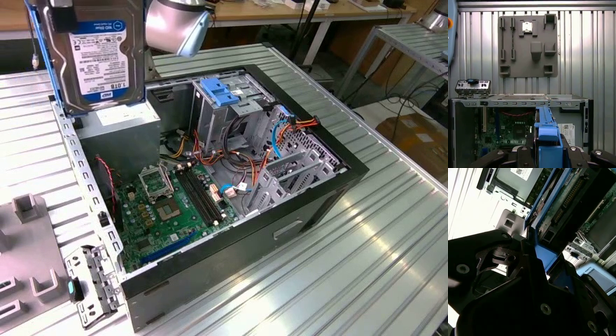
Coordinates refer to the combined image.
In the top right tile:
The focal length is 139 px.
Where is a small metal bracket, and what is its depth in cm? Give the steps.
Location: (473, 87)
Edges: (455, 88), (490, 89)
Size in the image = √((490 - 455)² + (89 - 88)²) = 35 px
True size ≈ 9.1 cm
Depth = focal length · true size / size in the image = 139 · 9.1 / 35 = 36.1 cm
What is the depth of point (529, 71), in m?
0.492
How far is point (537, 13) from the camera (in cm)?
50.2
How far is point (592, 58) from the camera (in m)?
0.502
